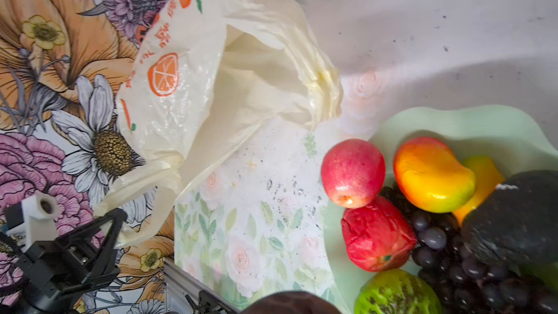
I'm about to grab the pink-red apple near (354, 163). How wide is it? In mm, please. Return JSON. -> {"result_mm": 58}
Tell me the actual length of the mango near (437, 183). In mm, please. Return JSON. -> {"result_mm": 69}
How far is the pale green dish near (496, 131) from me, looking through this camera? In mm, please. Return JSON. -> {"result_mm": 215}
